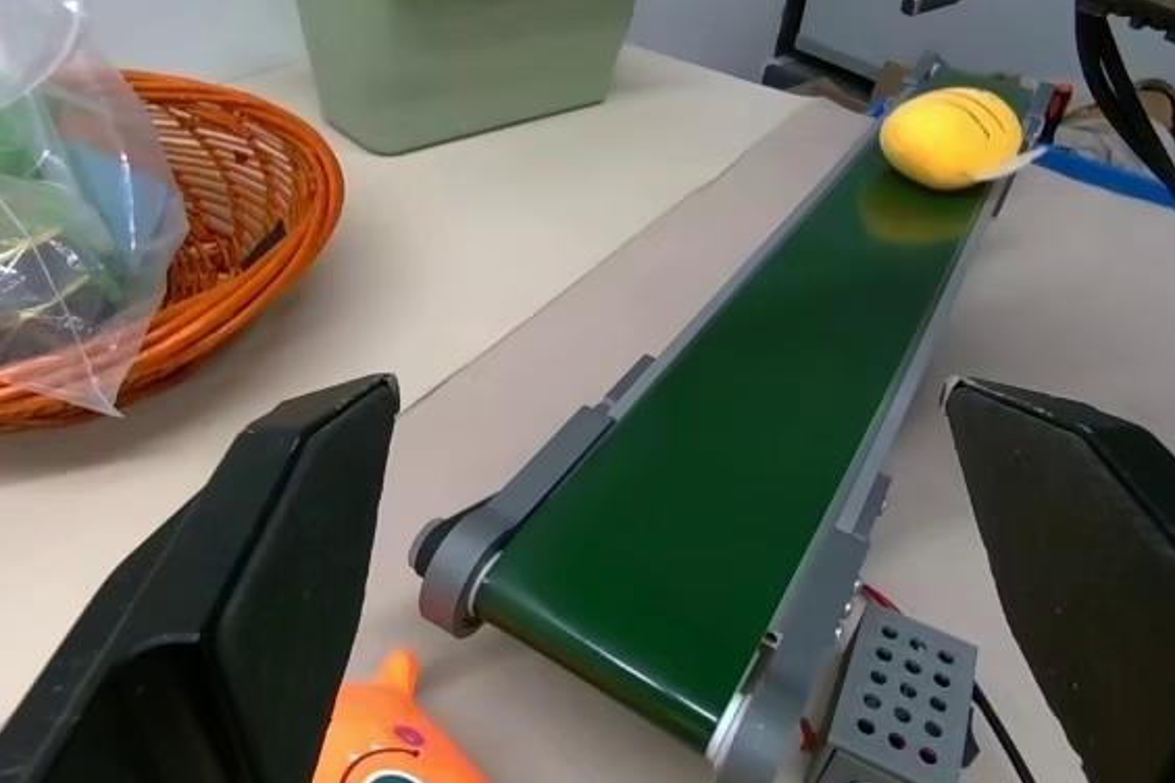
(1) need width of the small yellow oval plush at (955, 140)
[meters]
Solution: Approximately 0.082 m.
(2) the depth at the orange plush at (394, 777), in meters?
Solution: 0.206 m or so.
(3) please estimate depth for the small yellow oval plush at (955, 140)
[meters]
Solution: 0.457 m or so.
